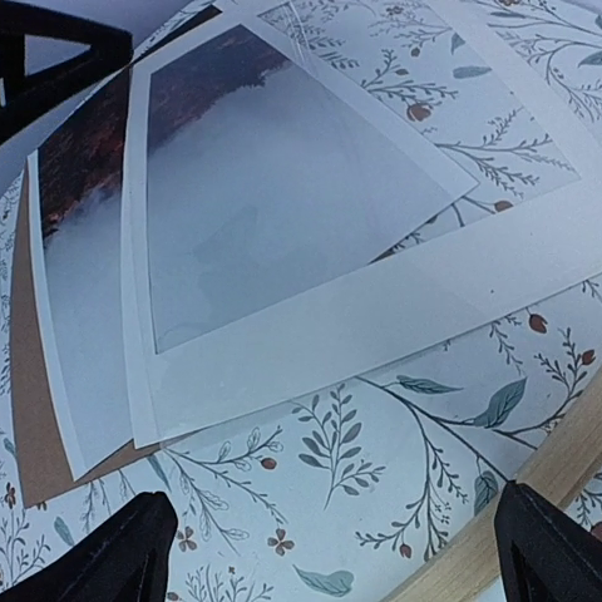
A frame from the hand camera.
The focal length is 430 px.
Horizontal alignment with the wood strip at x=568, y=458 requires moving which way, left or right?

Right

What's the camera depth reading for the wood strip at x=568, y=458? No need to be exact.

Roughly 5 in

